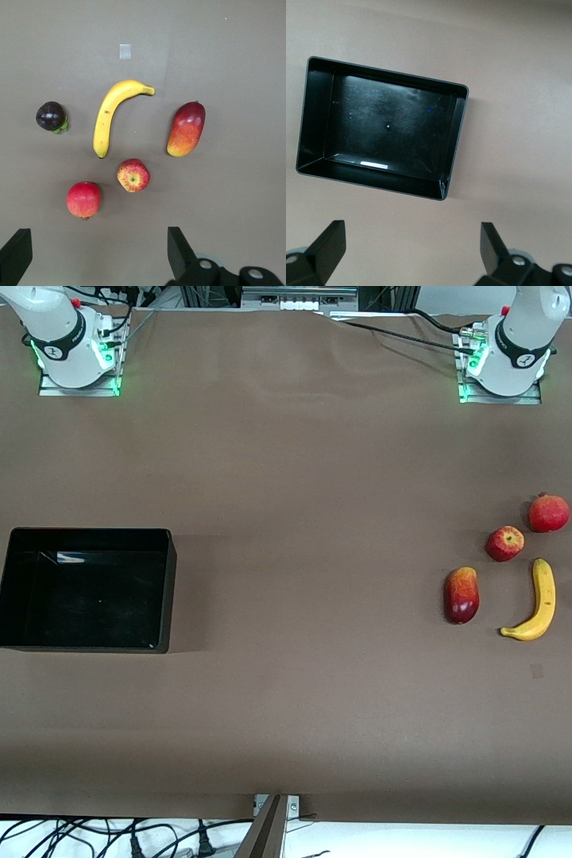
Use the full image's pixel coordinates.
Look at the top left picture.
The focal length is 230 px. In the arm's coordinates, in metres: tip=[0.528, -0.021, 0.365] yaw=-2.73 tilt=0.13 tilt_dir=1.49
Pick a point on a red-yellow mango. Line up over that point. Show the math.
Red-yellow mango: at (185, 128)
Where the gripper would land: (121, 139)
Error right in the image ≈ 0.130 m
Error up in the image ≈ 0.031 m
Image right, in the arm's axes = (cos(yaw), sin(yaw)) = (cos(-2.73), sin(-2.73)) = (-0.916, -0.400)
Image up, in the arm's axes = (-sin(yaw), cos(yaw)) = (0.400, -0.916)
Move = error right · image right + error up · image up = 0.130 · (-0.916, -0.400) + 0.031 · (0.400, -0.916) = (-0.107, -0.080) m
Target = tip + move = (0.528, -0.021) + (-0.107, -0.080) = (0.421, -0.101) m
Distance to move = √((-0.107)² + (-0.080)²) = 0.134 m
Already lined up (within 0.02 m)? 0.134 ≥ 0.02, so no
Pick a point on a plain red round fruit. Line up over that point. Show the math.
Plain red round fruit: at (84, 200)
Where the gripper would land: (121, 139)
Error right in the image ≈ -0.079 m
Error up in the image ≈ -0.118 m
Image right, in the arm's axes = (cos(yaw), sin(yaw)) = (cos(-2.73), sin(-2.73)) = (-0.916, -0.400)
Image up, in the arm's axes = (-sin(yaw), cos(yaw)) = (0.400, -0.916)
Move = error right · image right + error up · image up = -0.079 · (-0.916, -0.400) + (-0.118) · (0.400, -0.916) = (0.025, 0.140) m
Target = tip + move = (0.528, -0.021) + (0.025, 0.140) = (0.553, 0.119) m
Distance to move = √(0.025² + 0.140²) = 0.142 m
Already lined up (within 0.02 m)? 0.142 ≥ 0.02, so no
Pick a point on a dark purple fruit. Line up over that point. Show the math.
Dark purple fruit: at (51, 116)
Where the gripper would land: (121, 139)
Error right in the image ≈ -0.140 m
Error up in the image ≈ 0.059 m
Image right, in the arm's axes = (cos(yaw), sin(yaw)) = (cos(-2.73), sin(-2.73)) = (-0.916, -0.400)
Image up, in the arm's axes = (-sin(yaw), cos(yaw)) = (0.400, -0.916)
Move = error right · image right + error up · image up = -0.140 · (-0.916, -0.400) + 0.059 · (0.400, -0.916) = (0.152, 0.002) m
Target = tip + move = (0.528, -0.021) + (0.152, 0.002) = (0.680, -0.019) m
Distance to move = √(0.152² + 0.002²) = 0.152 m
Already lined up (within 0.02 m)? 0.152 ≥ 0.02, so no
